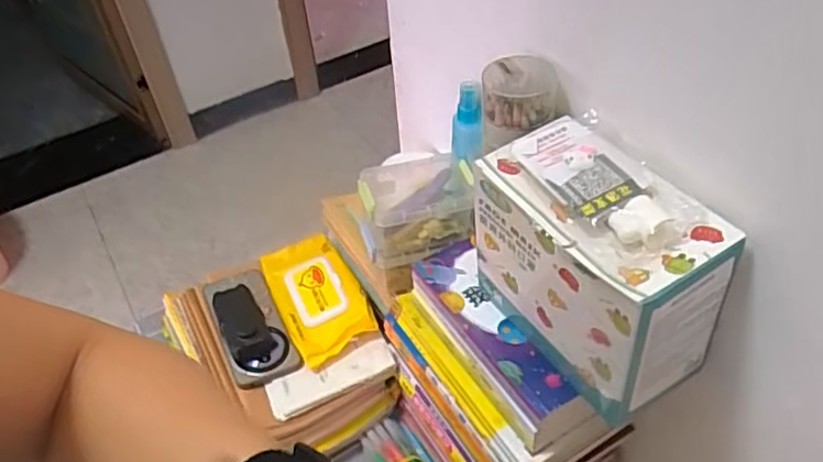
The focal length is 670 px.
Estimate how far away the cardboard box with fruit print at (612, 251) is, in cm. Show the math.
Opposite edges: (488, 153), (695, 373)
True size ≈ 24.8 cm
Apparent size = √((695 − 488)² + (373 − 153)²) = 302 px
Distance from the camera = focal length × true size ÷ apparent size = 670 × 24.8 ÷ 302 = 55.0 cm
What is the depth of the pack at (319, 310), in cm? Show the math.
Opposite edges: (288, 245), (340, 354)
True size ≈ 15.6 cm
Apparent size = √((340 − 288)² + (354 − 245)²) = 121 px
Distance from the camera = focal length × true size ÷ apparent size = 670 × 15.6 ÷ 121 = 86.4 cm
